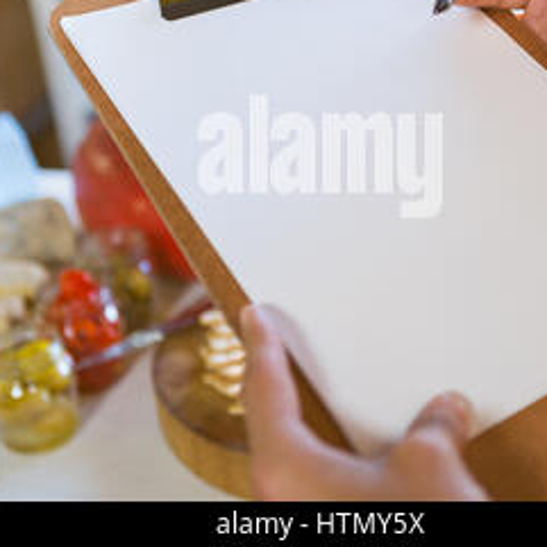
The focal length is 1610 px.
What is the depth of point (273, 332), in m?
0.77
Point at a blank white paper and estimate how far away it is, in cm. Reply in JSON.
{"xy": [450, 273], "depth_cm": 80.4}
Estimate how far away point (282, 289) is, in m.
0.80
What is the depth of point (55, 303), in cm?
113.5
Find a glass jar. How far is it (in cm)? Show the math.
Position in the image: (30, 389)
Edges: (12, 330), (46, 450)
Size in the image = √((46 - 12)² + (450 - 330)²) = 125 px
Physical size ≈ 8.3 cm
Distance from the camera = focal length · physical size / size in the image = 1610 · 8.3 / 125 = 106.9 cm
